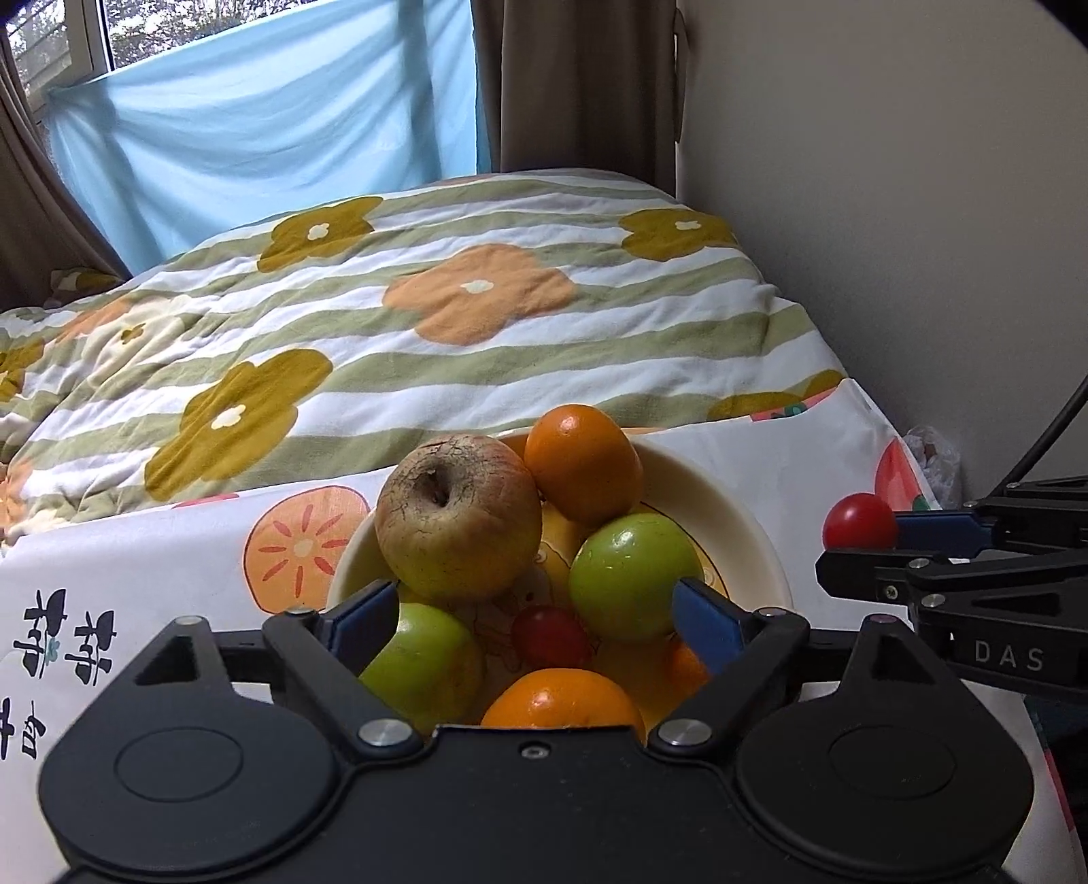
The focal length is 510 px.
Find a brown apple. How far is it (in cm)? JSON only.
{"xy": [459, 508], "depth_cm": 19.2}
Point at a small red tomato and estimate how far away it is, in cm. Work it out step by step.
Location: (549, 636)
Opposite edges: (511, 636), (588, 636)
Size in the image = 588 - 511 = 77 px
Physical size ≈ 3.1 cm
Depth = focal length × physical size / size in the image = 510 × 3.1 / 77 = 20.5 cm
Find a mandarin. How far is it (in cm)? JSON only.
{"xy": [545, 698], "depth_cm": 15.9}
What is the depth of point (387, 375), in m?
0.614
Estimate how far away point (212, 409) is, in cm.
60.2
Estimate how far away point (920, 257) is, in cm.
55.1
